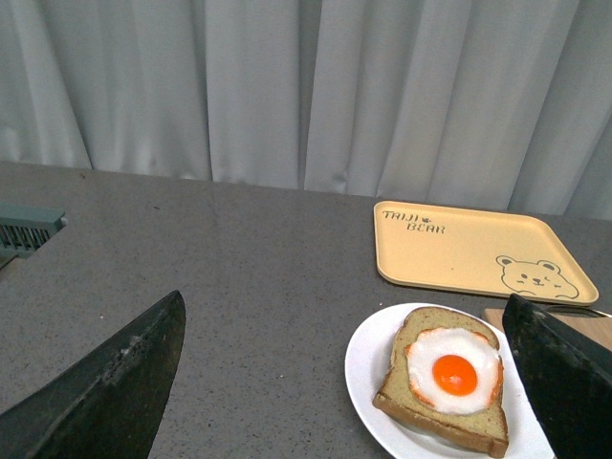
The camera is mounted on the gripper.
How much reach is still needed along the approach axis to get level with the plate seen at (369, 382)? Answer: 0.171 metres forward.
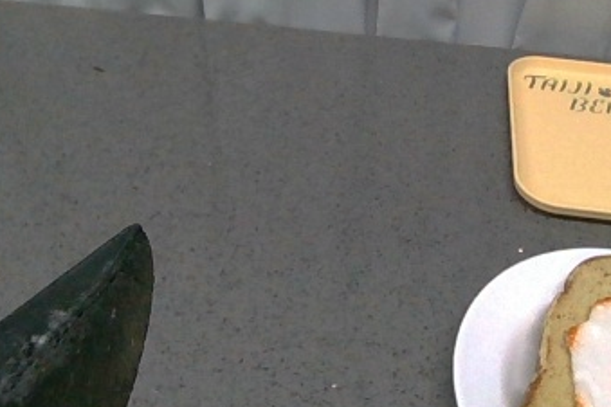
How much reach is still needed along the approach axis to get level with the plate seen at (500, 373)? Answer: 0.186 metres forward.
